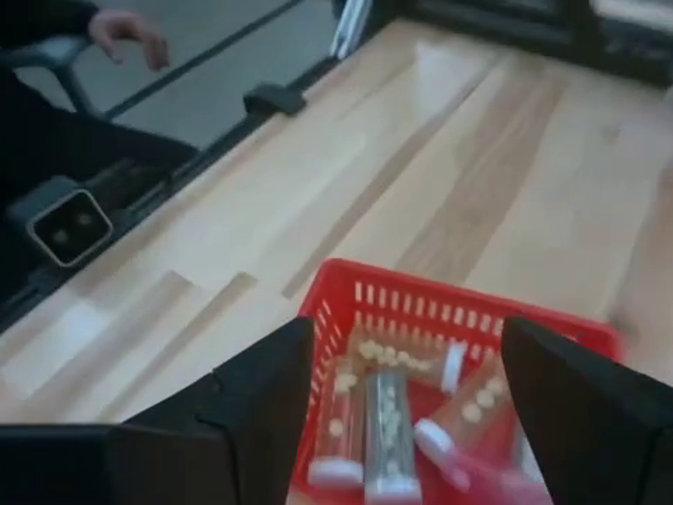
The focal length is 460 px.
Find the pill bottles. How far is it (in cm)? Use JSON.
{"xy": [386, 413], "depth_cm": 23.8}
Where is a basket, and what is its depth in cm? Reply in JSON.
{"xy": [478, 316], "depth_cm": 24.1}
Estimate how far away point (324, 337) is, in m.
0.249
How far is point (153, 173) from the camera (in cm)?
36.7
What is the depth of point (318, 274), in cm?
24.5
